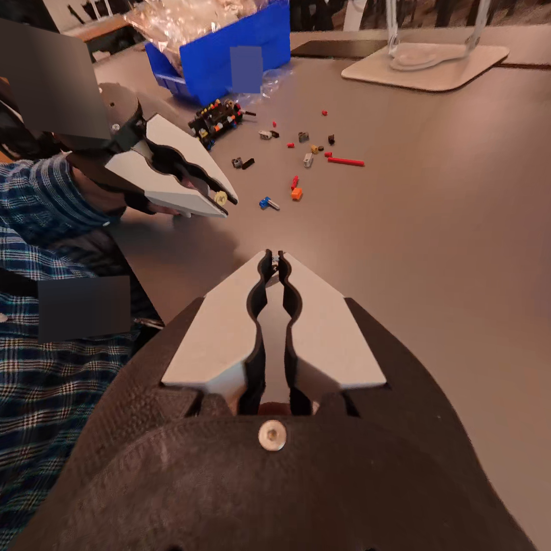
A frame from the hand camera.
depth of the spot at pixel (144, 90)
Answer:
That's 71.3 centimeters.
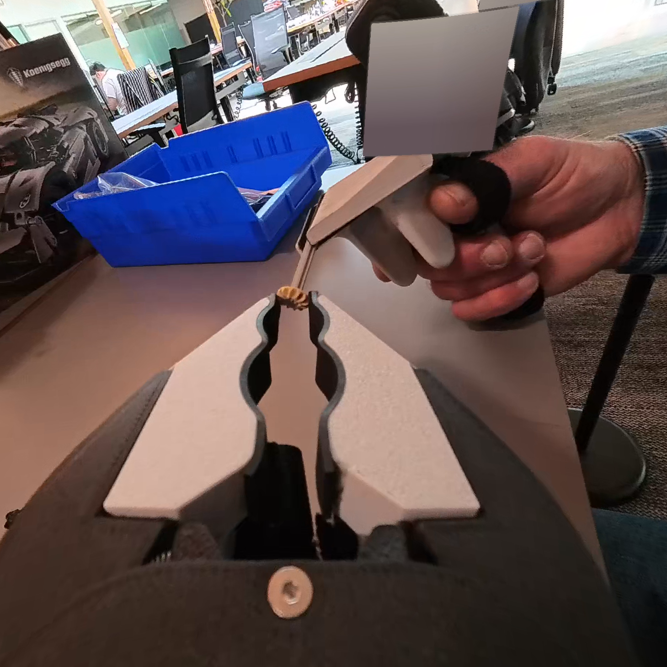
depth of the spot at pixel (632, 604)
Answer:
That's 24.1 centimeters.
